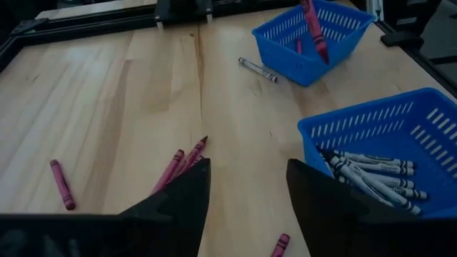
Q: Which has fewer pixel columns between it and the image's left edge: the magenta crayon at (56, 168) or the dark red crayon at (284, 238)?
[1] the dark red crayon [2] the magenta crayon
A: [2] the magenta crayon
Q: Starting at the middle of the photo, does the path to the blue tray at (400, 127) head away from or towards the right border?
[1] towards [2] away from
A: [1] towards
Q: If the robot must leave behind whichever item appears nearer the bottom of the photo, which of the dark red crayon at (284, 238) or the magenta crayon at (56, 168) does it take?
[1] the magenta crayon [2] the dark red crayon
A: [1] the magenta crayon
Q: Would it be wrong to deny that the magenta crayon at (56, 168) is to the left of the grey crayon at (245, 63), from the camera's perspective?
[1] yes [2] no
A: [1] yes
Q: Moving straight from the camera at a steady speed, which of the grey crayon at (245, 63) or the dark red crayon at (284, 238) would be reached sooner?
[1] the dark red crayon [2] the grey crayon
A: [1] the dark red crayon
